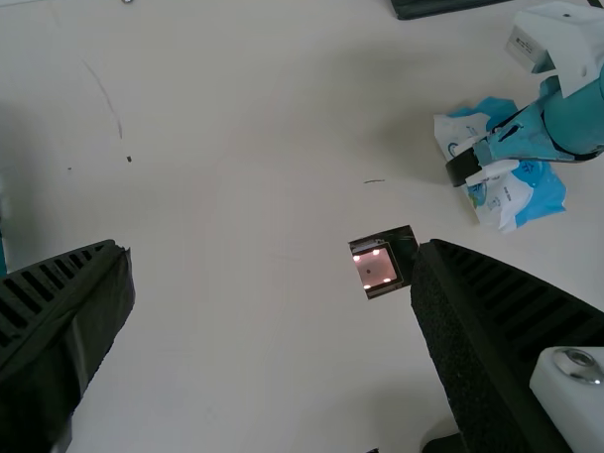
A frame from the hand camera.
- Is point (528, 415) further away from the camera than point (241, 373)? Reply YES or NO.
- NO
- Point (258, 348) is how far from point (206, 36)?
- My estimate is 353 millimetres.
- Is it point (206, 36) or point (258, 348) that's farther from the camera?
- My answer is point (206, 36).
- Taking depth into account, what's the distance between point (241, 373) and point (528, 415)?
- It's about 321 millimetres.
